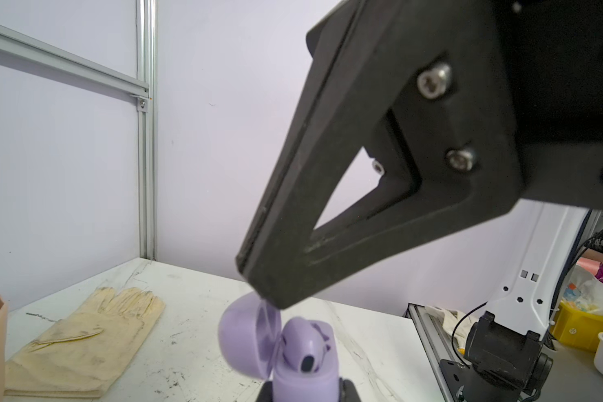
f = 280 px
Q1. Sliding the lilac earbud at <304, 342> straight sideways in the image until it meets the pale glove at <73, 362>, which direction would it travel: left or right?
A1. left

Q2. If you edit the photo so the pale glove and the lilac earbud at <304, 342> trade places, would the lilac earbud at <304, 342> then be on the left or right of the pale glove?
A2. left

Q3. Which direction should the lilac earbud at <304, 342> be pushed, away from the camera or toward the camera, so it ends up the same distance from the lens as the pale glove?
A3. away from the camera

